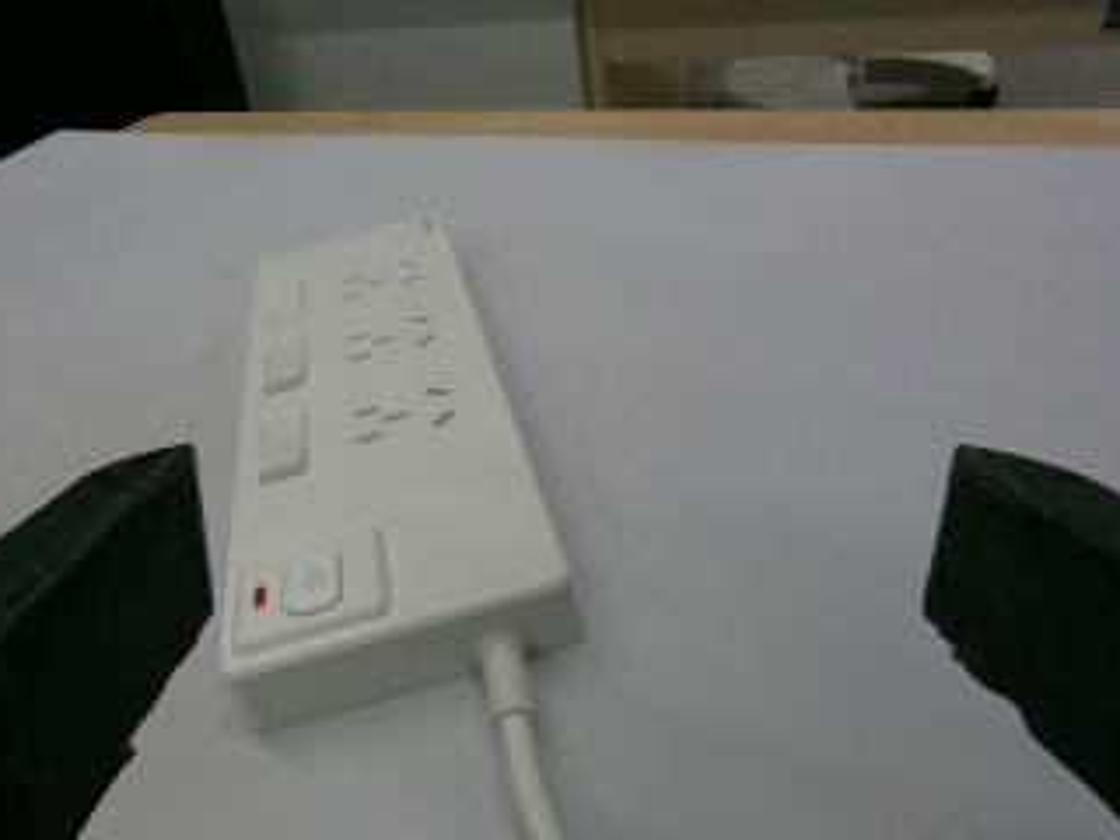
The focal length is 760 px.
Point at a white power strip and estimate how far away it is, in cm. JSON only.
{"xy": [397, 558], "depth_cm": 19.0}
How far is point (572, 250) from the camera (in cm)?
34.2
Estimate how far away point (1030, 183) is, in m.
0.32
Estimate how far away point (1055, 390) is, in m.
0.23
